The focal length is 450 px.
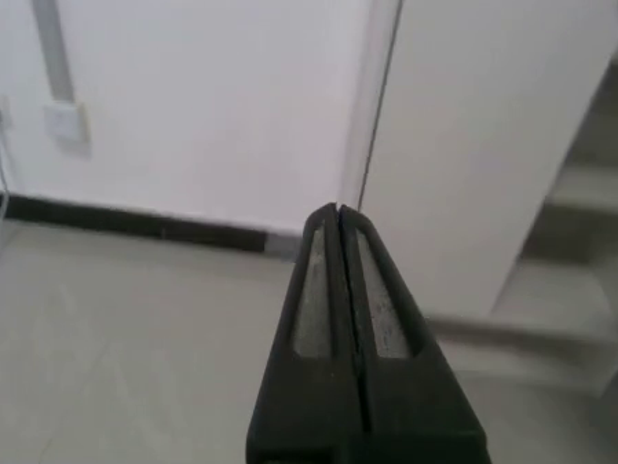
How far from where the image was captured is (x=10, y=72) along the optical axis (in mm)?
615

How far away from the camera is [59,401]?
0.554m

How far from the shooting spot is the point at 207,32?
565 millimetres

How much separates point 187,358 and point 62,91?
41.1cm

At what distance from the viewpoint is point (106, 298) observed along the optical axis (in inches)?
26.49

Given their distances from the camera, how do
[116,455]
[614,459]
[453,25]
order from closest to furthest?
[453,25] → [116,455] → [614,459]

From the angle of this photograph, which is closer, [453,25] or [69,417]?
[453,25]

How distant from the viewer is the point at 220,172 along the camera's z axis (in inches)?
26.70

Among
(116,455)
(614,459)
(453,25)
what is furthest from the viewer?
(614,459)

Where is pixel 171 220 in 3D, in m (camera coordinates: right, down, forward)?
(-0.227, -0.019, 0.735)

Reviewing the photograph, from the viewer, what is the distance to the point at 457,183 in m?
0.432

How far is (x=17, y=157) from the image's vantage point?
69.5cm

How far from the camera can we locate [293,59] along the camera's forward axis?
1.881 feet

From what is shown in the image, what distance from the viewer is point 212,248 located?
75.3cm

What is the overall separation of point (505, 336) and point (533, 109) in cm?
37.0

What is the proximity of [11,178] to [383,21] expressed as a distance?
2.128ft

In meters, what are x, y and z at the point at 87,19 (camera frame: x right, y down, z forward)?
(-0.283, -0.270, 0.567)

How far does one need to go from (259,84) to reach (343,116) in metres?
0.119

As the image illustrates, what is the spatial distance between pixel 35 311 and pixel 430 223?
56.1cm

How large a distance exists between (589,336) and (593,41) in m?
0.340

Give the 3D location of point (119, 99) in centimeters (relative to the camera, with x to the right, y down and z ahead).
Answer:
(-26.6, -18.5, 62.4)

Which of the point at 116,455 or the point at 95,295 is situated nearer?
the point at 116,455

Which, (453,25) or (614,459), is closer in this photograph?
(453,25)
